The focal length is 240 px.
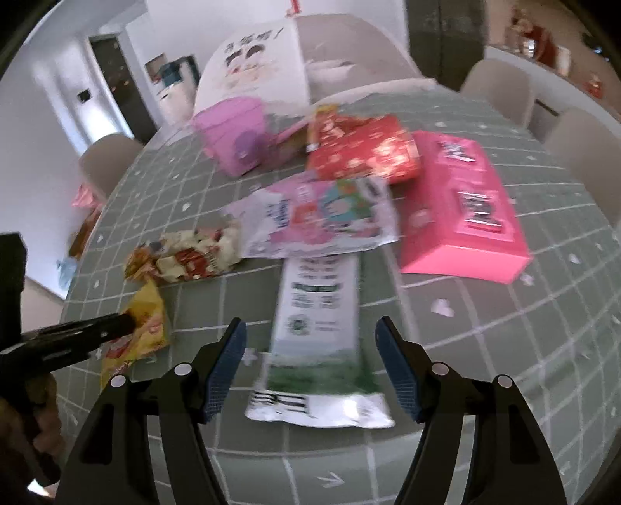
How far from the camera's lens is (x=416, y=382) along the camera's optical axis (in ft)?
0.222

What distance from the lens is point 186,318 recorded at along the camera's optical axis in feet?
0.608

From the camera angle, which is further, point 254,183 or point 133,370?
point 254,183

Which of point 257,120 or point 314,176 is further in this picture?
point 257,120

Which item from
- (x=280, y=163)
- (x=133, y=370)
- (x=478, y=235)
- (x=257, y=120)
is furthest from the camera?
(x=280, y=163)

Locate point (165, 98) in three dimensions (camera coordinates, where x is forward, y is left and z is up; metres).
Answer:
(0.429, 0.380, 0.426)

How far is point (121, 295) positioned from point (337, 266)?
24.6 centimetres

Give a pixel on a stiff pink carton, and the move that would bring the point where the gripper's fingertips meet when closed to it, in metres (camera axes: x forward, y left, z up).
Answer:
[466,210], offset (0.023, -0.117, 0.076)

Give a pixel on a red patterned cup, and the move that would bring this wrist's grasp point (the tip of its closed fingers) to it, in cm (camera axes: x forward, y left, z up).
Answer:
(365, 155), offset (4.9, -4.3, 12.2)

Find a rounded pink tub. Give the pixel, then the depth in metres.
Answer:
[237,136], 0.243 metres

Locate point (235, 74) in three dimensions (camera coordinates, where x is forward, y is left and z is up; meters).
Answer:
(0.414, 0.177, 0.439)

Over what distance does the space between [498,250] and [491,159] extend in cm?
21.2

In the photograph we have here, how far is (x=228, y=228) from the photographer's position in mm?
204

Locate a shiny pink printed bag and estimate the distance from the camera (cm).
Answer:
(314, 218), 16.2 cm

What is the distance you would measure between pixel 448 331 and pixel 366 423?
0.278 feet

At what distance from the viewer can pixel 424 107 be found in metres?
0.356

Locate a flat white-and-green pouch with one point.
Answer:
[318, 342]

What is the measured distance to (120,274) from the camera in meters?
0.234

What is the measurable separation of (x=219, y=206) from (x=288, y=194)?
5.00 inches

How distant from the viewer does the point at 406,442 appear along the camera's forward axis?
10.7 cm

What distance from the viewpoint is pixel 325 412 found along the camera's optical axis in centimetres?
11.4

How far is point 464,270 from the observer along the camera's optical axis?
0.515 ft
